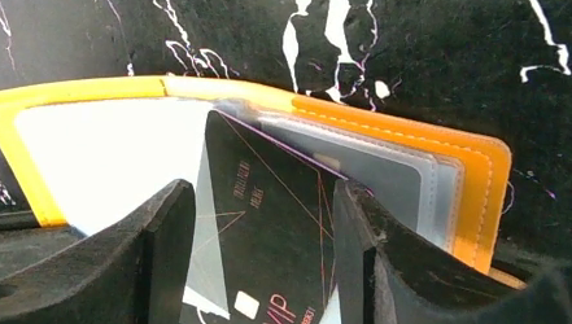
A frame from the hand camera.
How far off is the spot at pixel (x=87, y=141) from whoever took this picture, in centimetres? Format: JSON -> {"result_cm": 17.7}
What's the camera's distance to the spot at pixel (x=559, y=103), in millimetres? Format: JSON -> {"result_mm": 120}
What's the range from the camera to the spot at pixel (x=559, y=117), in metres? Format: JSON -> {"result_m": 0.122}
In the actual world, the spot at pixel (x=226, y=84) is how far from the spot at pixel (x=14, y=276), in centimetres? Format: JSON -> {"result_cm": 8.7}
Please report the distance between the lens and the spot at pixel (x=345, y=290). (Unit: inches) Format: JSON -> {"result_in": 4.9}
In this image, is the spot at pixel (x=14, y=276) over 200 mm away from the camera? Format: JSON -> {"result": false}
